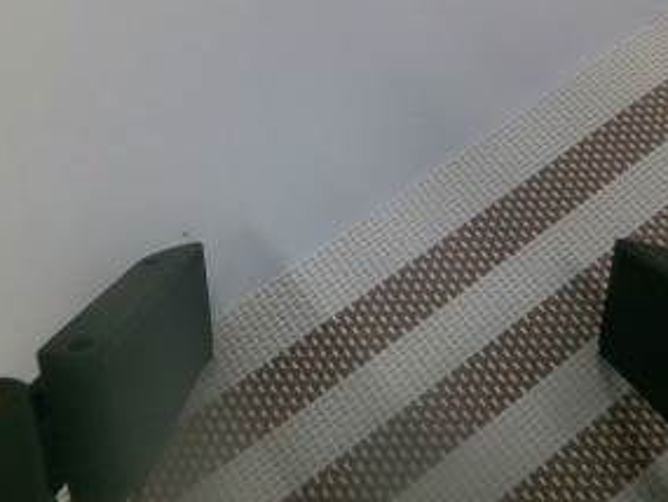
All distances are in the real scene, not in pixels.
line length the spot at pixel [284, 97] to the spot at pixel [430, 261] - 5.5 cm
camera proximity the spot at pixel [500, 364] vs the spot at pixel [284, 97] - the spot at pixel [500, 364]
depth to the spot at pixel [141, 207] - 12.0 cm
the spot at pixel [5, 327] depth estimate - 11.4 cm
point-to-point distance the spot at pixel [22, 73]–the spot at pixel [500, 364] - 13.9 cm
